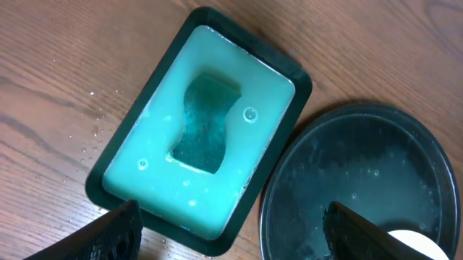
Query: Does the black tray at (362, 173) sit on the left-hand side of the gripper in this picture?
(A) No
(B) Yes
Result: A
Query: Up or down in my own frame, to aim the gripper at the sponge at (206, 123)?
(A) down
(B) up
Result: A
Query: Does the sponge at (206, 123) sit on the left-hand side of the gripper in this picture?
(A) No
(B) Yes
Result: B
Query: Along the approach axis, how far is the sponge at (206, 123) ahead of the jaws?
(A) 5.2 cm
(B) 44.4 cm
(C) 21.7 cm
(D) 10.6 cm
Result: C
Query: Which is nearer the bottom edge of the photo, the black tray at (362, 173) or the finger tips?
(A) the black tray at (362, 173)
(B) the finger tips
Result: B
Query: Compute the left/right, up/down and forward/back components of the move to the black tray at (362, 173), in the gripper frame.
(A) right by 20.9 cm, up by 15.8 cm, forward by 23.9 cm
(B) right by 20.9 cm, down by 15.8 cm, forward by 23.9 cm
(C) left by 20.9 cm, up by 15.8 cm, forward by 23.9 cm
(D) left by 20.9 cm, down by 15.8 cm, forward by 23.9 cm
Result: B
